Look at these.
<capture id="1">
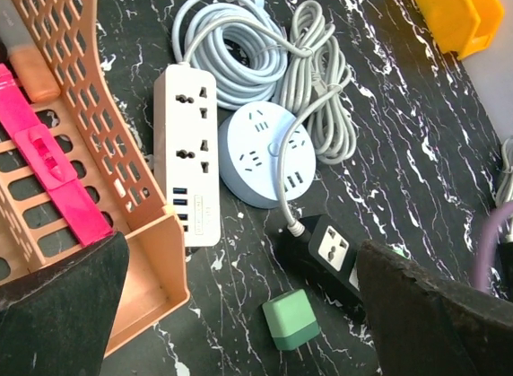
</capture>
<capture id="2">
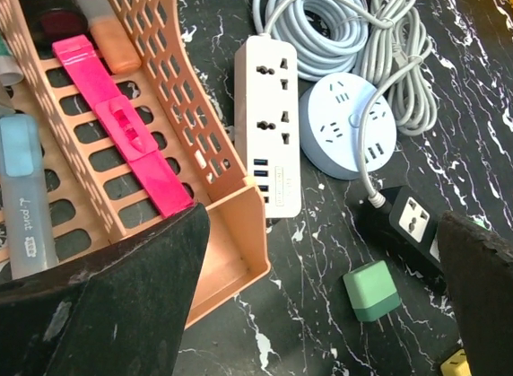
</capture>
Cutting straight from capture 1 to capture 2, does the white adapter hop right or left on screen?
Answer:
right
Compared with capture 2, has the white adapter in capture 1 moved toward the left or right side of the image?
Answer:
left
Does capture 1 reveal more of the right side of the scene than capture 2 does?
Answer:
yes
